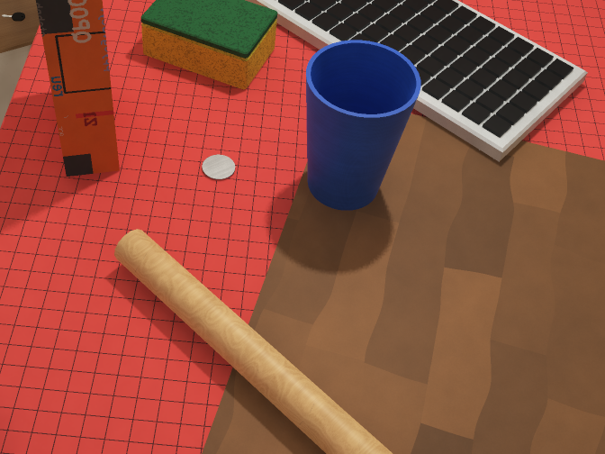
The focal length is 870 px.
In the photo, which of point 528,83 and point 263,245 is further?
point 528,83

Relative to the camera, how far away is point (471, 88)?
69.0 cm

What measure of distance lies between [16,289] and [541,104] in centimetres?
41.8

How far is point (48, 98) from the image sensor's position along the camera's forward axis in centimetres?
66.7

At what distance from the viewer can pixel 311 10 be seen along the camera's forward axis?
2.411ft

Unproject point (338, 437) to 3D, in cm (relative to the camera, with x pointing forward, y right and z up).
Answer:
(48.4, 2.0, -11.7)

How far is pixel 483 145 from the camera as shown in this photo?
0.664m

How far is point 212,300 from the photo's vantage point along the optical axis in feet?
1.748

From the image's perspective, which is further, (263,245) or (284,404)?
(263,245)

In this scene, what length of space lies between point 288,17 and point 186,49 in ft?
0.329

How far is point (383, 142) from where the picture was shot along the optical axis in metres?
0.562

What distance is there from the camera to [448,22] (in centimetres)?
74.1

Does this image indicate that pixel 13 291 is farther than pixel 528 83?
No

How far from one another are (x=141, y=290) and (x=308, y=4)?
310 mm

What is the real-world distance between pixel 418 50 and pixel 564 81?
0.392 ft

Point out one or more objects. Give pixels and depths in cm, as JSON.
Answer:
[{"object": "sponge", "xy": [211, 37], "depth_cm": 67.0}, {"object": "cup", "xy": [351, 138], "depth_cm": 55.3}, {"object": "coin", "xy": [218, 167], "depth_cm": 63.5}]

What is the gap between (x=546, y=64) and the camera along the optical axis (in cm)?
72.2

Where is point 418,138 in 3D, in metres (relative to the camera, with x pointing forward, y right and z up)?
(0.674, 0.089, 0.068)
